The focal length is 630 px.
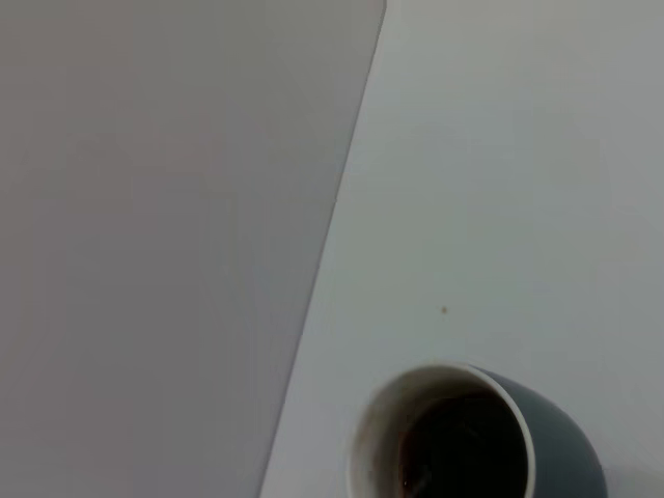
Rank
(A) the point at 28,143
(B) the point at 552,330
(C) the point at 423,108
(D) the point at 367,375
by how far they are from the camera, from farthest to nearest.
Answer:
(C) the point at 423,108
(D) the point at 367,375
(B) the point at 552,330
(A) the point at 28,143

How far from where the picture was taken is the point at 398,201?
428mm

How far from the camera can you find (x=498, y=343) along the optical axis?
0.34 m

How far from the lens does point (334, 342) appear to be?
412 millimetres

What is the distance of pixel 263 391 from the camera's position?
0.41 meters

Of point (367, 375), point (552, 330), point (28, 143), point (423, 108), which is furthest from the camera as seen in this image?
point (423, 108)

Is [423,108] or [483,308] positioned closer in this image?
[483,308]

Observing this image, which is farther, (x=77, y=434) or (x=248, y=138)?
(x=248, y=138)

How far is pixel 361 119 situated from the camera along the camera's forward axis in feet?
1.59

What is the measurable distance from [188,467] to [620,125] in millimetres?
309

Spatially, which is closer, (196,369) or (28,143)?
(28,143)

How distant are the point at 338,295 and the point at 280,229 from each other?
59 millimetres

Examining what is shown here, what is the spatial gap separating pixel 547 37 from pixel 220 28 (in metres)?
0.21

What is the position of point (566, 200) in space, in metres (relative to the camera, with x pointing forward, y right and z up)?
(0.354, 0.134, 0.028)

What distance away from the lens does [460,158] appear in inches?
16.21

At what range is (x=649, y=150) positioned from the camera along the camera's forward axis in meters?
0.34

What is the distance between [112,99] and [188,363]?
0.15m

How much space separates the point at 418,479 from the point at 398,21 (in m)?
0.36

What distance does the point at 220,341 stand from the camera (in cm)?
38.1

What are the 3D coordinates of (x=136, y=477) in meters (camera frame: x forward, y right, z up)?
(0.332, -0.098, -0.118)

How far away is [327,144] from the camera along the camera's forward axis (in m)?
0.46

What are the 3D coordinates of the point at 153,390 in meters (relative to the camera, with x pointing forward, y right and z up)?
(0.341, -0.092, -0.075)
